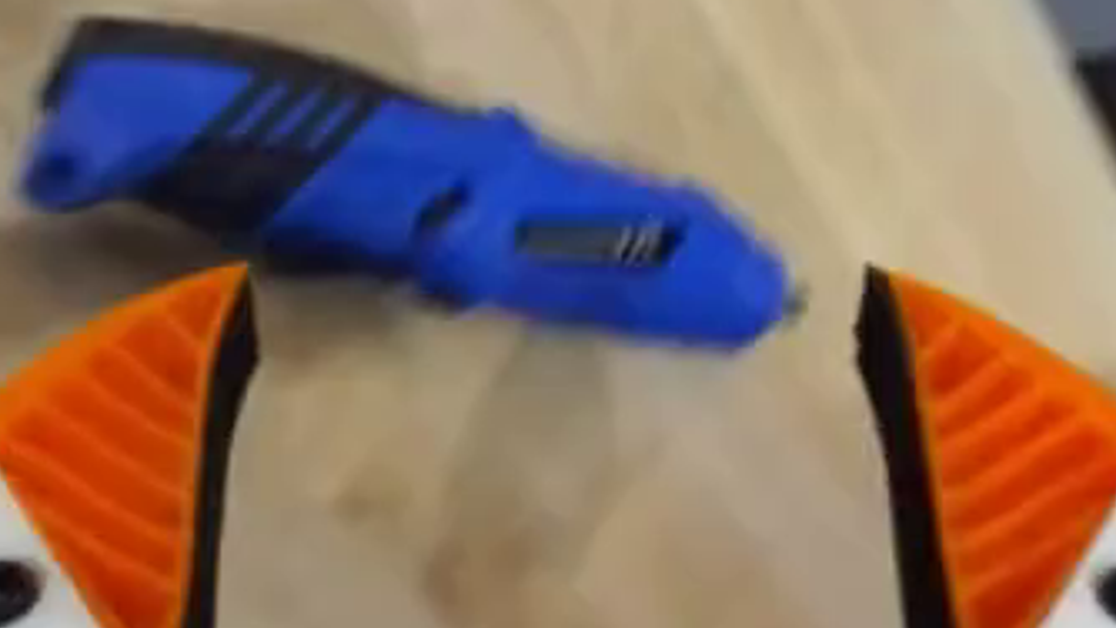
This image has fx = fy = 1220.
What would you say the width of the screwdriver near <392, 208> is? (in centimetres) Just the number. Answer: 4.6
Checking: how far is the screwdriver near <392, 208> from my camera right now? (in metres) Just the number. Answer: 0.293
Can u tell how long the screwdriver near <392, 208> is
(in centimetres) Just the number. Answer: 20.6
